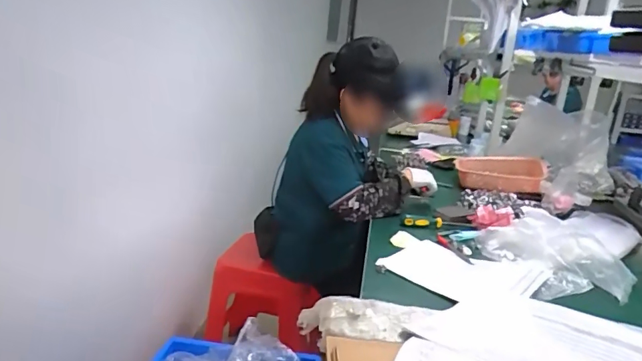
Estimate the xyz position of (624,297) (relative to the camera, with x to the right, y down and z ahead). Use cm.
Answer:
(59.7, 22.9, 90.8)

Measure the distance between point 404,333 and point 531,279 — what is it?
357 mm

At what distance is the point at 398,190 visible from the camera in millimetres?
1254

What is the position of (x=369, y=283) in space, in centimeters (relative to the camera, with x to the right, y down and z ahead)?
(10.0, 21.1, 94.8)

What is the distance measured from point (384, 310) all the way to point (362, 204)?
0.499 m

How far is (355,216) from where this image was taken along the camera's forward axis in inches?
49.43

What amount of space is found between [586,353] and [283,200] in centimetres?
98.3

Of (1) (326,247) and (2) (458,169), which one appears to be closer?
(1) (326,247)

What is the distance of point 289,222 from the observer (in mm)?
1452

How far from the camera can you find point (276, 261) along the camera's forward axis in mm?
1488

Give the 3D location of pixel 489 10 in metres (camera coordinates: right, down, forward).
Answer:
(0.663, -0.669, 1.815)

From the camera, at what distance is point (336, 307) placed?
757mm

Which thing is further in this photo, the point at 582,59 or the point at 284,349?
the point at 284,349

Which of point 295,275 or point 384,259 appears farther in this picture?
point 295,275

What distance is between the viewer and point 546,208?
4.417 feet

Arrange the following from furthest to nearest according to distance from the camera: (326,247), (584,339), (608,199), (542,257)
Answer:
1. (608,199)
2. (326,247)
3. (542,257)
4. (584,339)

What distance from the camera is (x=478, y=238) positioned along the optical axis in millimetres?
1124

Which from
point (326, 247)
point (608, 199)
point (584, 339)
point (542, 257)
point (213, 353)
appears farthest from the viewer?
point (608, 199)

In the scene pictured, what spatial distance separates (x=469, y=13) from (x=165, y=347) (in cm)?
232.2

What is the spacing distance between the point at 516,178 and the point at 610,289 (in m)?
0.596

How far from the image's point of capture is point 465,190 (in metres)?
1.420

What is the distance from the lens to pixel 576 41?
110.4cm

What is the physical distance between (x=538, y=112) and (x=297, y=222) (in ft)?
2.744
